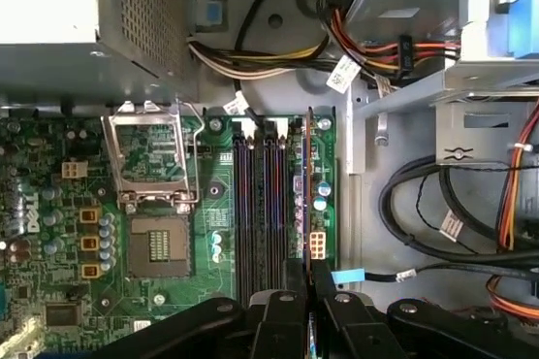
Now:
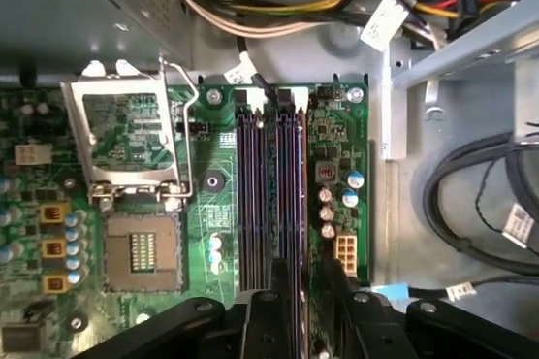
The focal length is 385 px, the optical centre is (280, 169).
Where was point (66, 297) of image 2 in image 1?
[98, 281]
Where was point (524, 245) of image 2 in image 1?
[455, 240]
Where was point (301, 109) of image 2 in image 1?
[282, 136]
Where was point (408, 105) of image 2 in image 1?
[366, 131]
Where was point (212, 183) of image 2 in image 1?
[214, 192]
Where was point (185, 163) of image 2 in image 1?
[193, 176]
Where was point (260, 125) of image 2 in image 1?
[251, 147]
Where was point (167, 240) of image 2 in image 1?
[178, 236]
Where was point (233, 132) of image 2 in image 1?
[230, 152]
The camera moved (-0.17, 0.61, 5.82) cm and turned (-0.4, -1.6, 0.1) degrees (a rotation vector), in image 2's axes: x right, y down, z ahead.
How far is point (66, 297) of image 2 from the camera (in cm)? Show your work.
Match in image 1: (98, 281)
Lens distortion: small
With the camera's turn undone = (98, 281) rotated by (0.4, 1.6, -0.1) degrees = (112, 277)
Parallax in x = 112 - 66 = 46 px
Pixels from centre = 112 - 280 = -168 px
Depth = (focal length * move right - pixels from centre * move ahead) / parallax = (385 * (-0.17) - (-168) * 5.82) / 46 = (-65.45 - (-977.76)) / 46 = 912.31 / 46 = 19.8 cm
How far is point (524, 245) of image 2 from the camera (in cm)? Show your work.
Match in image 1: (455, 240)
Lens distortion: small
With the camera's turn undone = (455, 240) rotated by (0.4, 1.6, -0.1) degrees = (468, 238)
Parallax in x = 468 - 524 = -56 px
Pixels from centre = 468 - 280 = 188 px
Depth = (focal length * move right - pixels from centre * move ahead) / parallax = (385 * (-0.17) - 188 * 5.82) / (-56) = (-65.45 - 1094.16) / (-56) = -1159.61 / (-56) = 20.7 cm
